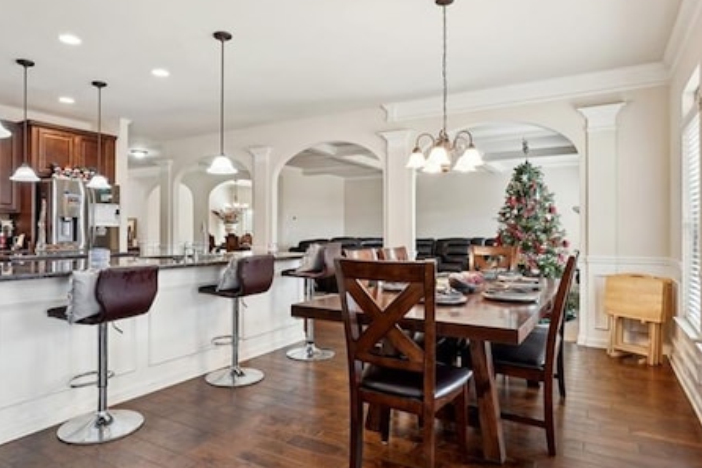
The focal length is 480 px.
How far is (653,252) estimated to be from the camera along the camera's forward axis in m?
4.53

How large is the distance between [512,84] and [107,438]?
15.1 ft

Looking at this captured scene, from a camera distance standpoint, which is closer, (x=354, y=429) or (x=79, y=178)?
(x=354, y=429)

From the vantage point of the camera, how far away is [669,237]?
4.45m

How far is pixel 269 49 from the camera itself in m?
3.95

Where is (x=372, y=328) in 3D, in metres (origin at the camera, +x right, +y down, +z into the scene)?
(0.09, 0.41, 2.09)

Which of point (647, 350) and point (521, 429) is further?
point (647, 350)

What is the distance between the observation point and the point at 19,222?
18.0ft

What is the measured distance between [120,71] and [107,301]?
2823 millimetres

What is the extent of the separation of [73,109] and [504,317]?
560 cm

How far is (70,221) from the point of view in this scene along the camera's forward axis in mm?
5466

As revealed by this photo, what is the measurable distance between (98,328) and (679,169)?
14.6 feet

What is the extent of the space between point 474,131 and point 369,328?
5.38 m

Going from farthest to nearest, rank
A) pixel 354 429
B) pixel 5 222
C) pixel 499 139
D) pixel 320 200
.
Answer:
pixel 320 200, pixel 499 139, pixel 5 222, pixel 354 429

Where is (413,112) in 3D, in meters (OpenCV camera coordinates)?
(0.69, -1.37, 5.54)

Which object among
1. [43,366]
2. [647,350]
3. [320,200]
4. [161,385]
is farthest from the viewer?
[320,200]

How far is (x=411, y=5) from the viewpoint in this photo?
3177 millimetres

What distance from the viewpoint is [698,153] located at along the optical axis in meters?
3.48

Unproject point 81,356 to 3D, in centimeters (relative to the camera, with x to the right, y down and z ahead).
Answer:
(-167, 76, 290)

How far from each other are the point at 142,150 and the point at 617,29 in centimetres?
734

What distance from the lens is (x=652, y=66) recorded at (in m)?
4.45

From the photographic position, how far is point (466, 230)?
36.7 feet

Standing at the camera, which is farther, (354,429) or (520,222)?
(520,222)
